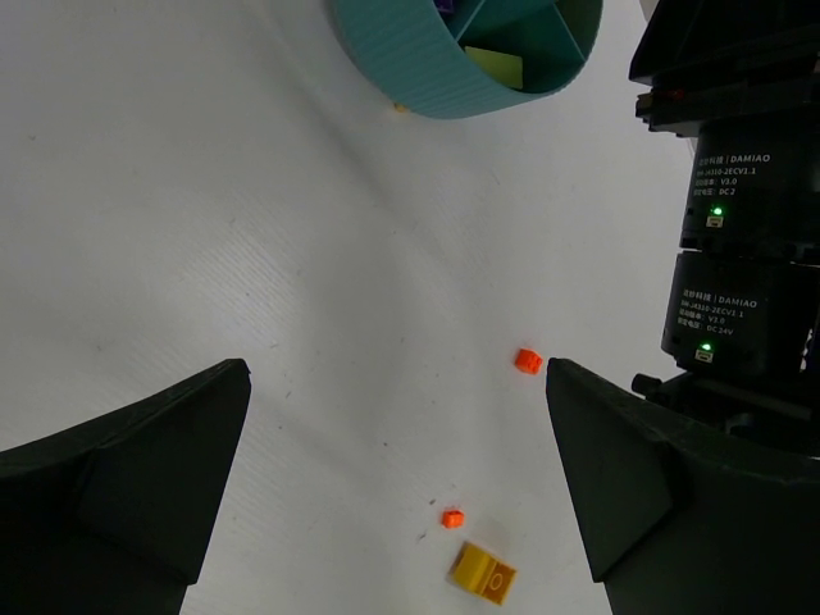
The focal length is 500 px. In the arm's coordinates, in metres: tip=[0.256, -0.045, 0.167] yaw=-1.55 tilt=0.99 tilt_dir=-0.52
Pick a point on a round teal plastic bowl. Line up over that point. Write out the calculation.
Round teal plastic bowl: at (400, 41)
Spot straight below the gripper: (224, 326)
Error right in the image ≈ 0.072 m
Error up in the image ≈ 0.147 m
Image right, in the arm's axes = (cos(yaw), sin(yaw)) = (cos(-1.55), sin(-1.55)) = (0.021, -1.000)
Image up, in the arm's axes = (-sin(yaw), cos(yaw)) = (1.000, 0.021)
Move = error right × image right + error up × image up = 0.072 × (0.021, -1.000) + 0.147 × (1.000, 0.021) = (0.149, -0.069) m
New position = tip + move = (0.256, -0.045) + (0.149, -0.069) = (0.405, -0.114) m
Length of the move = √(0.149² + (-0.069)²) = 0.164 m
Lined up before the move (within 0.02 m)? 0.164 ≥ 0.02, so no
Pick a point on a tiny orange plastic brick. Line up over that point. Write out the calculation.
Tiny orange plastic brick: at (479, 573)
Spot straight below the gripper: (224, 326)
Error right in the image ≈ 0.186 m
Error up in the image ≈ -0.210 m
Image right, in the arm's axes = (cos(yaw), sin(yaw)) = (cos(-1.55), sin(-1.55)) = (0.021, -1.000)
Image up, in the arm's axes = (-sin(yaw), cos(yaw)) = (1.000, 0.021)
Move = error right × image right + error up × image up = 0.186 × (0.021, -1.000) + (-0.210) × (1.000, 0.021) = (-0.206, -0.190) m
New position = tip + move = (0.256, -0.045) + (-0.206, -0.190) = (0.050, -0.235) m
Length of the move = √((-0.206)² + (-0.190)²) = 0.280 m
Lined up before the move (within 0.02 m)? 0.280 ≥ 0.02, so no
